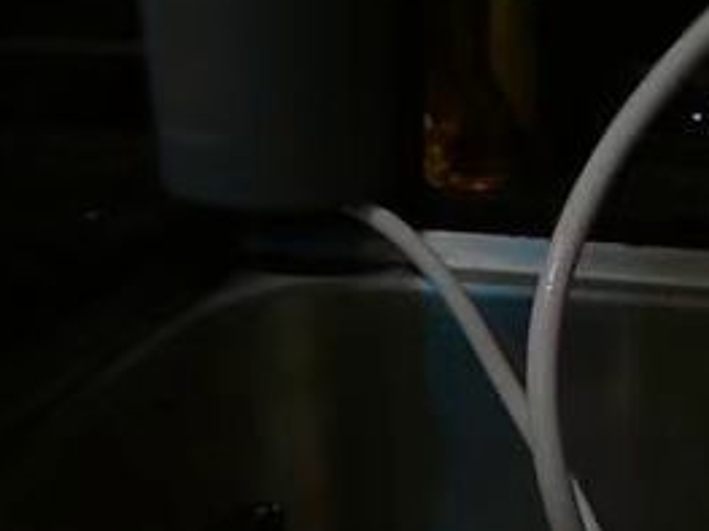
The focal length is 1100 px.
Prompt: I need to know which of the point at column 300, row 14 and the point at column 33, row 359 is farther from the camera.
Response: The point at column 300, row 14 is the more distant one.

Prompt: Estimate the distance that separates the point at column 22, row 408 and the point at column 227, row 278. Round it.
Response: Approximately 6 inches.

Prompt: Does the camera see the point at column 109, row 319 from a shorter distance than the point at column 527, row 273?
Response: yep

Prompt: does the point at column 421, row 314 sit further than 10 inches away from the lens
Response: yep

